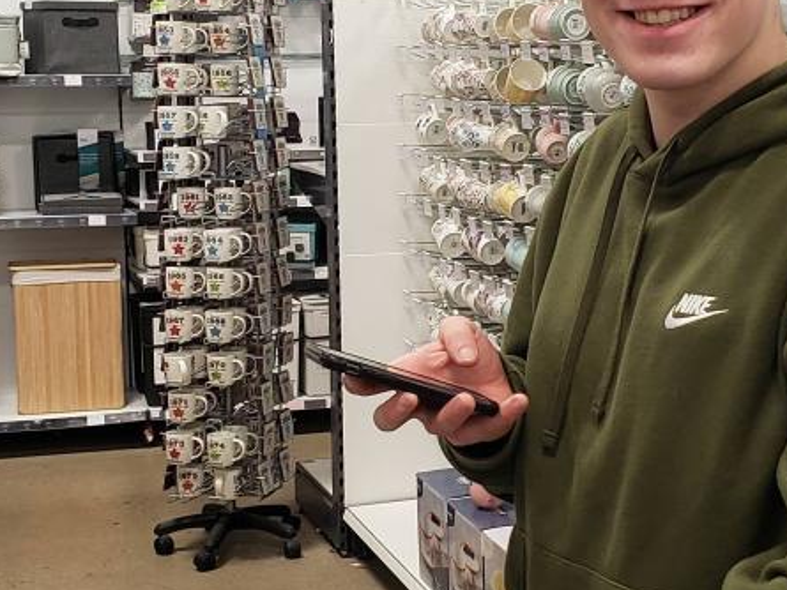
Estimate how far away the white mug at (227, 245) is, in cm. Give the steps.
Endpoints: (203, 245), (253, 245)
Real size ≈ 16.3 cm
Size in the image = 253 - 203 = 50 px
Focal length ≈ 1560 px
Distance = focal length × real size / size in the image = 1560 × 16.3 / 50 = 508.6 cm
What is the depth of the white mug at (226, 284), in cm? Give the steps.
Endpoints: (203, 284), (253, 284)
Real size ≈ 16.4 cm
Size in the image = 253 - 203 = 50 px
Distance = focal length × real size / size in the image = 1560 × 16.4 / 50 = 511.7 cm
